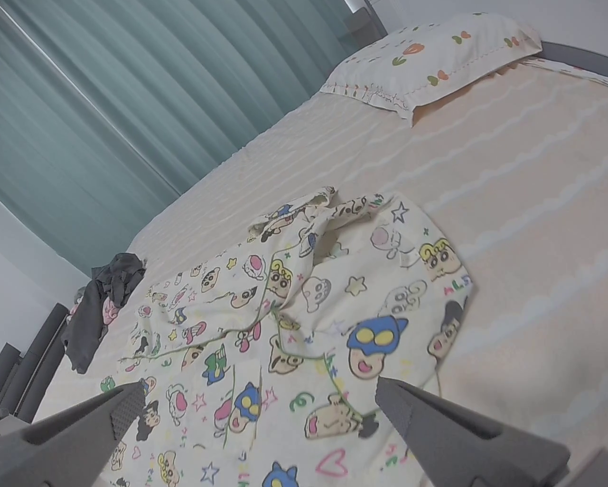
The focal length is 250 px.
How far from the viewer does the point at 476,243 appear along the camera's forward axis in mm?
216

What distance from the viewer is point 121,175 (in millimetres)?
1511

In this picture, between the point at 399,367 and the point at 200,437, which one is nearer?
the point at 399,367

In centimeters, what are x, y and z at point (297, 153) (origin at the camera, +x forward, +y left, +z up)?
(65.9, 1.2, 24.6)

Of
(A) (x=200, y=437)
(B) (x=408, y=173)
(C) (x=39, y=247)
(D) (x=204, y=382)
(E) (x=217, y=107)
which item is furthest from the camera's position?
(C) (x=39, y=247)

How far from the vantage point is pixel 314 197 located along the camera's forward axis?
0.36 m

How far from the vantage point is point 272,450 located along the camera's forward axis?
0.16 meters

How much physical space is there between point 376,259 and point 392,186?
0.457 ft

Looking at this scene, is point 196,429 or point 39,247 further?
point 39,247

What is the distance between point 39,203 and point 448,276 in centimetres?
282.1

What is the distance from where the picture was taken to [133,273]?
732 mm

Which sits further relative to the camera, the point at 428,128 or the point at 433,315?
the point at 428,128

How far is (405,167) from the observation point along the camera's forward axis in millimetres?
353

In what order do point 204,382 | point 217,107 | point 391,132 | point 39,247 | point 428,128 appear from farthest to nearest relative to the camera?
point 39,247 > point 217,107 > point 391,132 > point 428,128 > point 204,382

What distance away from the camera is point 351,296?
0.24 metres

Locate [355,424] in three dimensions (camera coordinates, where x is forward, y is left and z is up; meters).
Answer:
(0.155, -0.043, -0.130)

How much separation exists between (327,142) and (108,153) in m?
1.73

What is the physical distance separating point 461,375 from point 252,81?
166.8cm

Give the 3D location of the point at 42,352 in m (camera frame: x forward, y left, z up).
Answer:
(1.300, 2.331, -0.972)

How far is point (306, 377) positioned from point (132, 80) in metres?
1.86

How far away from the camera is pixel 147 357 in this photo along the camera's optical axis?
35.1 cm

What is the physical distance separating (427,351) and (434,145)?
313 millimetres

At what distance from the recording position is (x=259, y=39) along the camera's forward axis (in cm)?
121.4
